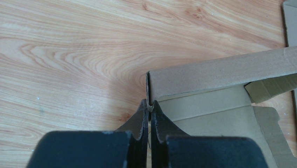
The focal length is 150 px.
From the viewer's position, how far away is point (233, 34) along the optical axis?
0.730ft

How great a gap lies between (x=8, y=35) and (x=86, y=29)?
0.248 feet

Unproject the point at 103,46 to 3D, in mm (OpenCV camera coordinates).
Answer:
(-56, -45, 177)

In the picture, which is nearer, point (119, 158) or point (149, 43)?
point (119, 158)

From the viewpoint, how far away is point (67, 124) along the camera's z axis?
0.159 meters

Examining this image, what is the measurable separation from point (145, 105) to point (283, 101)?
0.764ft

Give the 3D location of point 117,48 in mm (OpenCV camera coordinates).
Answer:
(-40, -44, 180)

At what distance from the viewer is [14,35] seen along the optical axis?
0.513 ft

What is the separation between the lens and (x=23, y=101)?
152mm

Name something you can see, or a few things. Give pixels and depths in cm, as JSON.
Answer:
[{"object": "box", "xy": [217, 72], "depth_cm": 10.5}]

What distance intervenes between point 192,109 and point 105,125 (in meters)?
0.101

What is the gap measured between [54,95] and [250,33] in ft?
0.919

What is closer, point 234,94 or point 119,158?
point 119,158

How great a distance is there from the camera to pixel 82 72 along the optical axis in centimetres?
16.8

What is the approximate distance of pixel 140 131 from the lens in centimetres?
7.7

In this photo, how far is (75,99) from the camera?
0.163 meters

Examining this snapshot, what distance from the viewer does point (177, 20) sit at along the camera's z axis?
203mm

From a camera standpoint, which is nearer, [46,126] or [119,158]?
[119,158]
